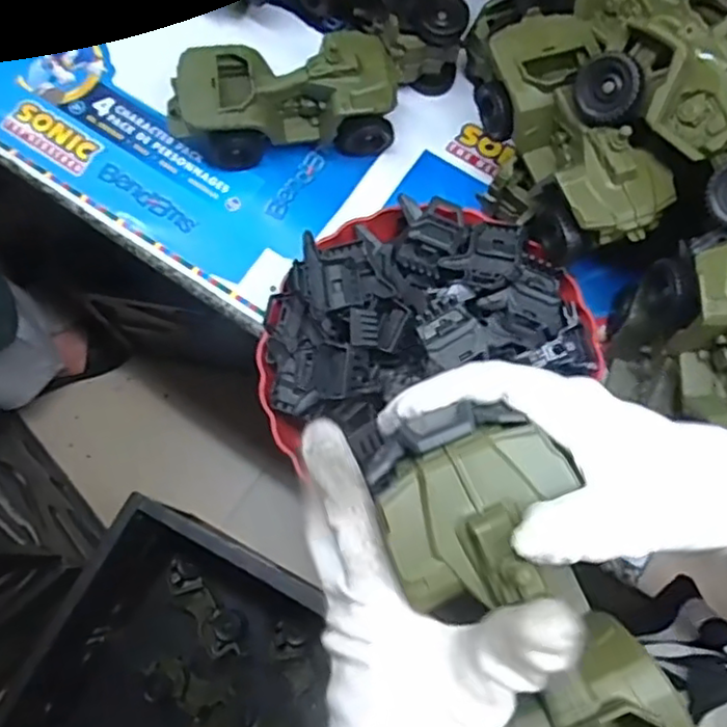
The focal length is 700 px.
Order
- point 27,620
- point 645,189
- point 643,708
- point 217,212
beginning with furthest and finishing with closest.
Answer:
1. point 27,620
2. point 217,212
3. point 645,189
4. point 643,708

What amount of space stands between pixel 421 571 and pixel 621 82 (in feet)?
1.160

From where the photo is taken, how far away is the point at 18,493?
3.052 ft

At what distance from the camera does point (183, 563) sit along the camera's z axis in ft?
3.624

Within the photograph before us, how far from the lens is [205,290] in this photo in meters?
0.577

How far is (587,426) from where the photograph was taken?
294 mm

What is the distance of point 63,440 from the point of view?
4.044 feet

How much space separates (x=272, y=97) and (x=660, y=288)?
33.2 centimetres

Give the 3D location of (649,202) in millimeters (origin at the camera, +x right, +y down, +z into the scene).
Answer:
(191, -108, 466)

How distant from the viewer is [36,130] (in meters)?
0.617

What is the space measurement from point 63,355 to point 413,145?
85.2 cm

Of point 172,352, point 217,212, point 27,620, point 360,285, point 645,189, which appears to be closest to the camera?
point 645,189

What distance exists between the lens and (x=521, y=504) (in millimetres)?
271

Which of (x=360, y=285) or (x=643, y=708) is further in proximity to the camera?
(x=360, y=285)

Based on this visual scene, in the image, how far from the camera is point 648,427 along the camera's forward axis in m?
0.303

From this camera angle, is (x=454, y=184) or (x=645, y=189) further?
(x=454, y=184)

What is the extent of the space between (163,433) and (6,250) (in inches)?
15.94

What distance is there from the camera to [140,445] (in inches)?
49.94

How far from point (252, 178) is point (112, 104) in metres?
0.149

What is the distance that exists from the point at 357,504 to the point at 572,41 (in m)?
0.392

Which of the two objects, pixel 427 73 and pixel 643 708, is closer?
pixel 643 708

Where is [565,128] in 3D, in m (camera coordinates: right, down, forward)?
(0.144, -0.168, 0.499)

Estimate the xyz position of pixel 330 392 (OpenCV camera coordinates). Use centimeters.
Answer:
(-2.3, 2.0, 48.6)
